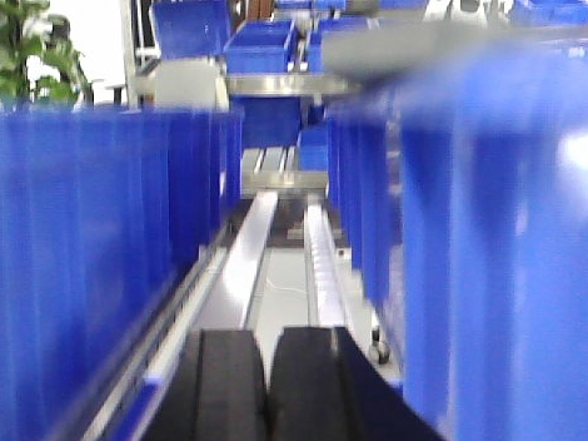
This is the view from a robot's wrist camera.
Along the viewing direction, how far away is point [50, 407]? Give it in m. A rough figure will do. About 0.33 m from the camera.
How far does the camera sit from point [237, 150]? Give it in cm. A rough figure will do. 91 cm.
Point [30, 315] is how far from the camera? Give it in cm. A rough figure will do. Roughly 30 cm from the viewpoint.
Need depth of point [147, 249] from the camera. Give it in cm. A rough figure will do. Point [147, 249] sits about 52 cm away.
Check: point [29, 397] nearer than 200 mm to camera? nope
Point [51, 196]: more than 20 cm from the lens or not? yep
